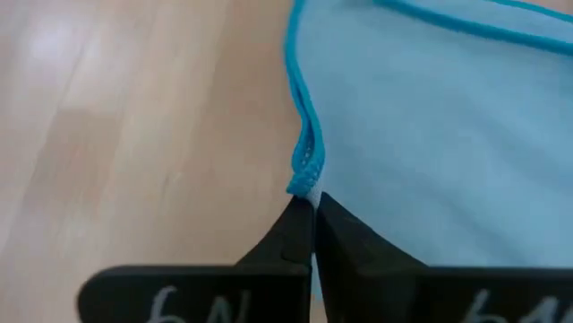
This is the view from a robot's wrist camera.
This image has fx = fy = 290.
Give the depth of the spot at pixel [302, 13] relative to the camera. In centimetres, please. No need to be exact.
The camera is 18 centimetres from the spot at pixel [302, 13].
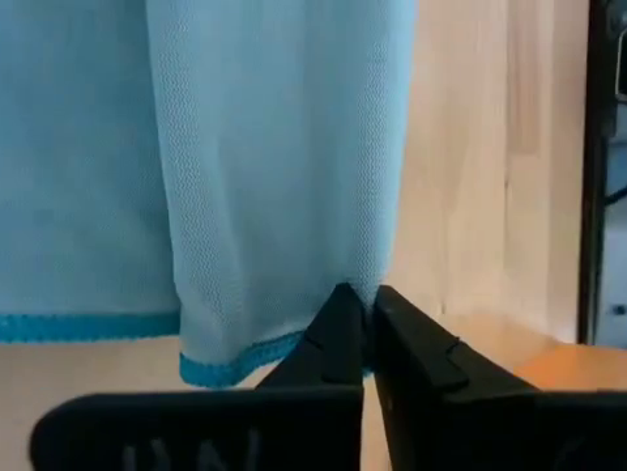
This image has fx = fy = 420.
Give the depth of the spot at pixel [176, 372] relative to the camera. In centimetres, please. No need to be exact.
The camera is 12 centimetres from the spot at pixel [176, 372].
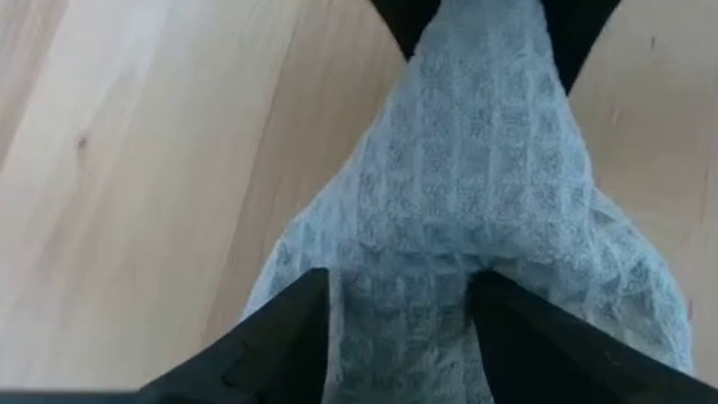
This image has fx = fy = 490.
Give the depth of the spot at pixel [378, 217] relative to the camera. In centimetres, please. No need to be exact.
The camera is 11 centimetres from the spot at pixel [378, 217].
